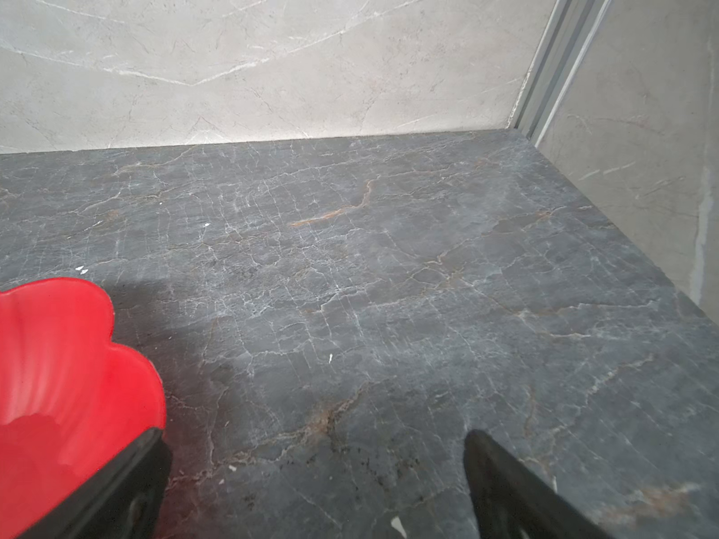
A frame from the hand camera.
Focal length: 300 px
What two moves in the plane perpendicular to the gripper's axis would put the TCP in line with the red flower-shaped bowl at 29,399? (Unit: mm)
left 168 / down 57
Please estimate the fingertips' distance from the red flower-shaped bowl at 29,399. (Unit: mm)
190
